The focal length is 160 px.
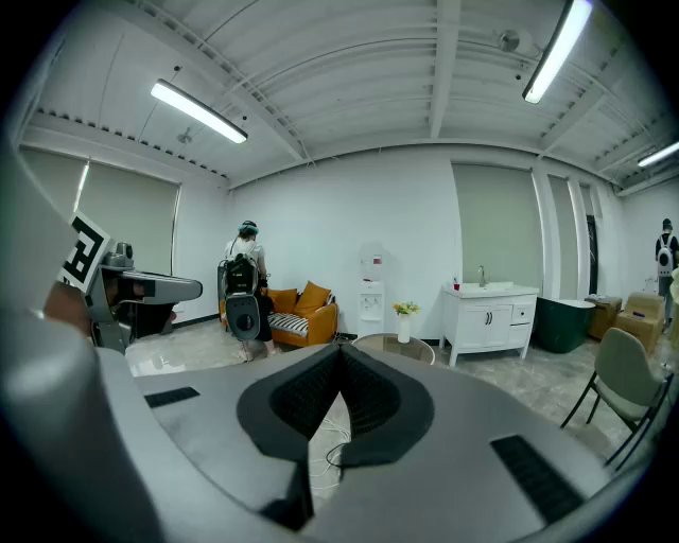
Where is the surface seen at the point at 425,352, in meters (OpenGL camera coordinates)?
(0.594, -0.611, -0.972)

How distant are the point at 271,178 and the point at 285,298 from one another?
220.9cm

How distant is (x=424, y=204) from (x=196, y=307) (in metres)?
4.054

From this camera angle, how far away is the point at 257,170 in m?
2.639

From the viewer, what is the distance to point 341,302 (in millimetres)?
2201

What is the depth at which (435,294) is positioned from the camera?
5.950ft

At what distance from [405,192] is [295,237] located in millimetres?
1727

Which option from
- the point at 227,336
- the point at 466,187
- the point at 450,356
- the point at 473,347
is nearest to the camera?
the point at 473,347

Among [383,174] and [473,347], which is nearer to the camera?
[473,347]

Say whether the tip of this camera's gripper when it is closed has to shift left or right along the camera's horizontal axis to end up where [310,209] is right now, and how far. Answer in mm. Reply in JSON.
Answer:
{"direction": "left", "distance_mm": 464}

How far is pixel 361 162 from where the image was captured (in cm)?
213.4

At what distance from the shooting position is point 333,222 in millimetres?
2250

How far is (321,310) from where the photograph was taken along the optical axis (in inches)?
71.54

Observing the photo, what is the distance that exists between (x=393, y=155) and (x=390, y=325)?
2.358 metres

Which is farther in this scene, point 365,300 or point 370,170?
point 370,170

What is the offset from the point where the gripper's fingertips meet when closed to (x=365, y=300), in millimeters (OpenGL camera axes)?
(283, -346, -1676)

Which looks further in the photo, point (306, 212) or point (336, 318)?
point (306, 212)

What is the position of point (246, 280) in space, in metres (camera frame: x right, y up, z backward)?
(-0.921, -0.148, -1.441)

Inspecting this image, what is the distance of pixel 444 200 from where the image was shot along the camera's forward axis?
5.865ft

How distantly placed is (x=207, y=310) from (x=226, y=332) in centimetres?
86.8

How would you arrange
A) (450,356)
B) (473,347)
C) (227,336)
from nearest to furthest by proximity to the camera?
(473,347)
(450,356)
(227,336)

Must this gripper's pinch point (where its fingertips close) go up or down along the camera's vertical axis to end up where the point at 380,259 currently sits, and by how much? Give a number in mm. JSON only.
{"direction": "up", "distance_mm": 123}

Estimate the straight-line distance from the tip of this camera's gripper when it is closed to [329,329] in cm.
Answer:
197.7

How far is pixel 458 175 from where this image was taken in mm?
1802

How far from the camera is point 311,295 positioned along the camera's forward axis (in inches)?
86.31

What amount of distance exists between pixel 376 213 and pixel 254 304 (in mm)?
1805

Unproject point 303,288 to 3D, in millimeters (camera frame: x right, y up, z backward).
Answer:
(-560, -358, -2385)
